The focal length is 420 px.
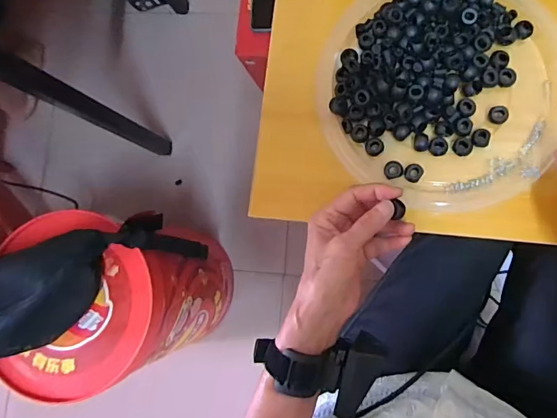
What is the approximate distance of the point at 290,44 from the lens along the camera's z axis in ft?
1.385

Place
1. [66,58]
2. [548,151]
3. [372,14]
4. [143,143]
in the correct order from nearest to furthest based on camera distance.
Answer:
[548,151] → [372,14] → [143,143] → [66,58]

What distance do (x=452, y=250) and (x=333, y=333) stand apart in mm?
156

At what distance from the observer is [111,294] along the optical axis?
2.046 feet

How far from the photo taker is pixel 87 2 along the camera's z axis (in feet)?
3.525

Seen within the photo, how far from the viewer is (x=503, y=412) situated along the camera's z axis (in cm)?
38.7

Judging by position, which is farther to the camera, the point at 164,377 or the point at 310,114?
the point at 164,377

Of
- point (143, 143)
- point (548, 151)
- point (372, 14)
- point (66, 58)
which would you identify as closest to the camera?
point (548, 151)

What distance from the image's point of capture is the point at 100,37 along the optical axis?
1108 millimetres

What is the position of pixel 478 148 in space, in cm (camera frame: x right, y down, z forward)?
(19.1, -5.7, 37.8)

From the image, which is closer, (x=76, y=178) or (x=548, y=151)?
(x=548, y=151)

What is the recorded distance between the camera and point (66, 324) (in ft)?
1.975

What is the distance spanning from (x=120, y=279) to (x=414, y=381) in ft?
1.359

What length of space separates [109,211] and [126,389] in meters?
0.432

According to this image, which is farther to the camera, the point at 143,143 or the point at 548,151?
the point at 143,143

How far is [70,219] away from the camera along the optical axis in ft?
2.133

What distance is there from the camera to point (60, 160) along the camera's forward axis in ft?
3.436

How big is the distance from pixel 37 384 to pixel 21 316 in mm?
139

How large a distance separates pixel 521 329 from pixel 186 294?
490 millimetres

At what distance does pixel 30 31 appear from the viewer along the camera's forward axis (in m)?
0.962

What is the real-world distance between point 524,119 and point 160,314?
1.710ft

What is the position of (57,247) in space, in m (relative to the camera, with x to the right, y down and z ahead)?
(-0.264, 0.046, 0.552)

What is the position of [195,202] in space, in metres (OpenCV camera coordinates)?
(-0.179, -0.016, 0.967)
